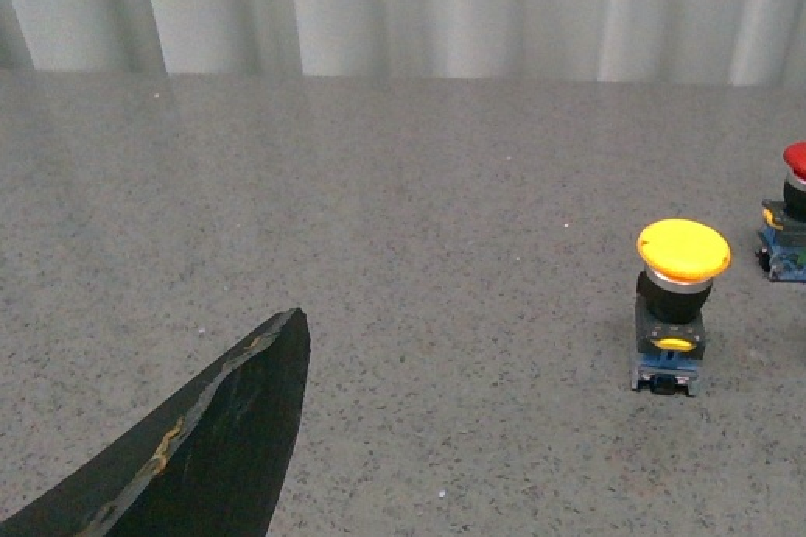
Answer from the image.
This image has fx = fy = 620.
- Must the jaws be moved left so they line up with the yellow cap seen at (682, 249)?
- No
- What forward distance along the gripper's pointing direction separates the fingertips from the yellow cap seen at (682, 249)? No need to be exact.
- Approx. 14 cm
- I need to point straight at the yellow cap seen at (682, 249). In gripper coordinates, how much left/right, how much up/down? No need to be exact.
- 7 cm right; 8 cm down
